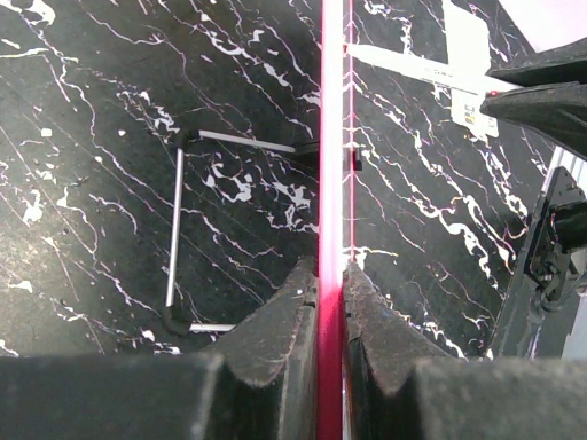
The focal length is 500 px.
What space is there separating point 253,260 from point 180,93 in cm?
14.6

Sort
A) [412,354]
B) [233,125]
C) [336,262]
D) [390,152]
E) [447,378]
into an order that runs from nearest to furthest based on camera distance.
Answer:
[447,378], [412,354], [336,262], [233,125], [390,152]

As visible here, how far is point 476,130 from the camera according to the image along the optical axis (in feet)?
1.964

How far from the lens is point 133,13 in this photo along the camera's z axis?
39.5 centimetres

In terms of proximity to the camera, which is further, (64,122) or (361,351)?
(64,122)

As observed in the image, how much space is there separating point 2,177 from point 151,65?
0.446 ft

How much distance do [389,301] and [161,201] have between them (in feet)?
0.755

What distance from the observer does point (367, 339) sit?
83 mm

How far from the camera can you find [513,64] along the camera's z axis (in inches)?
9.22

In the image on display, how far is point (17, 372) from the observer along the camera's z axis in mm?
34

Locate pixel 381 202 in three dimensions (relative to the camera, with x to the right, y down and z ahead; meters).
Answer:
(0.089, -0.018, 0.490)

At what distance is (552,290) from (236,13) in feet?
1.612

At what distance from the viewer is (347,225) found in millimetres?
459

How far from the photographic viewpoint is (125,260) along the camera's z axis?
353 mm

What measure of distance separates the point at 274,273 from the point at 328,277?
29.1cm

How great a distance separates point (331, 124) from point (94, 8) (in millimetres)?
322

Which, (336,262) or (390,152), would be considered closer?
(336,262)

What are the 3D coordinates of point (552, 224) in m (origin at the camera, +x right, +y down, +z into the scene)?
(0.344, 0.006, 0.628)

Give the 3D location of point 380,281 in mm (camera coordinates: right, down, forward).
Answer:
(83, 58, 467)

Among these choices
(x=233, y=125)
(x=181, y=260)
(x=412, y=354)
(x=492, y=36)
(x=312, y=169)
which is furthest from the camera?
(x=492, y=36)

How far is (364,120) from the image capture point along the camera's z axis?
50.1cm

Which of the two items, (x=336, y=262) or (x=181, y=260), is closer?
(x=336, y=262)

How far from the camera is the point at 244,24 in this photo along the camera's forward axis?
449mm
